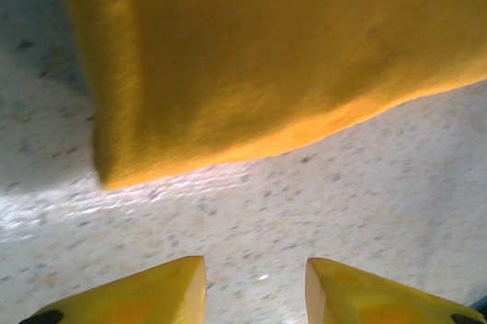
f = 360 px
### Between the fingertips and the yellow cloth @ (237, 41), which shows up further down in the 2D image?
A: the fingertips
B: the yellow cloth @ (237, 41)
A: the fingertips

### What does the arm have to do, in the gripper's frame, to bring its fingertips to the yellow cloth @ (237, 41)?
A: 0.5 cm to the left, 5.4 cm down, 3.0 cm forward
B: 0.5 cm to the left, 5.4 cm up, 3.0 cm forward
B: 0.5 cm to the left, 5.4 cm up, 3.0 cm forward

